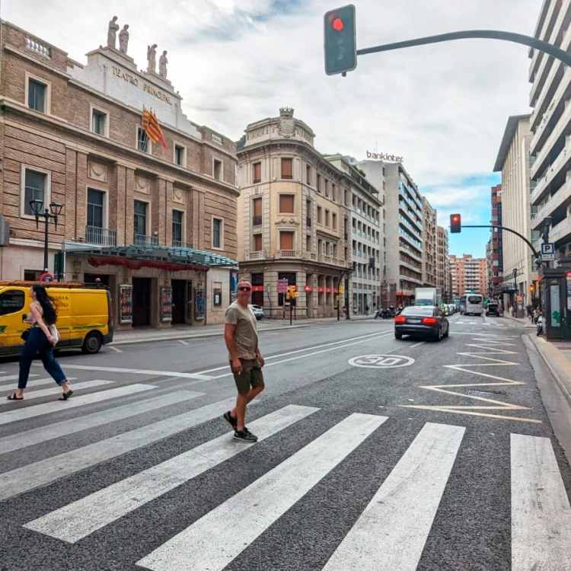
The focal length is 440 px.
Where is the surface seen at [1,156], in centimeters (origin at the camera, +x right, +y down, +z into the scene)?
(-1227, -557, 1883)

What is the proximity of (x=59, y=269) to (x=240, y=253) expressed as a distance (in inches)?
1044

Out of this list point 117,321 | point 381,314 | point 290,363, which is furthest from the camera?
point 381,314

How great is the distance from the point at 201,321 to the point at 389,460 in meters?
26.6

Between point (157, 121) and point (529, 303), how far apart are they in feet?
134

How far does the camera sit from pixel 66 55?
21.8 metres

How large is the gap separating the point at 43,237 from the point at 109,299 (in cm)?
832

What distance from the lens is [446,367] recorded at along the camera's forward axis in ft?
33.7

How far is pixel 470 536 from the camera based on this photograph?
2906 mm

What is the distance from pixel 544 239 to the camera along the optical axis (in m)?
21.2

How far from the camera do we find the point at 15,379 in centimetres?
861

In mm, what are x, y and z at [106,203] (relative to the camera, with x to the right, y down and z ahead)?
(-9835, -4508, 24031)

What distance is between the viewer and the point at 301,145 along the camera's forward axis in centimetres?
4397

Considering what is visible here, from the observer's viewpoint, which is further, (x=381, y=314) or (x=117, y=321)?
(x=381, y=314)

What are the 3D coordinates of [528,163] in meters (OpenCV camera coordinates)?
(28.49, -14.31, 51.09)

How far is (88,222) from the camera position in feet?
76.1

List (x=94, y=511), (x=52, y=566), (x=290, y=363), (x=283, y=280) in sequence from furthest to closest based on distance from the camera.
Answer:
1. (x=283, y=280)
2. (x=290, y=363)
3. (x=94, y=511)
4. (x=52, y=566)

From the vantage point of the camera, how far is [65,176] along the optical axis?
71.0 ft

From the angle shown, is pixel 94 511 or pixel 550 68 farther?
pixel 550 68

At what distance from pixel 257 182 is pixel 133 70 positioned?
20.6 meters

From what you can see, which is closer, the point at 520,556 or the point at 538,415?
the point at 520,556

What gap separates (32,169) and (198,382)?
17.2 metres

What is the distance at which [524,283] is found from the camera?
51.8 meters
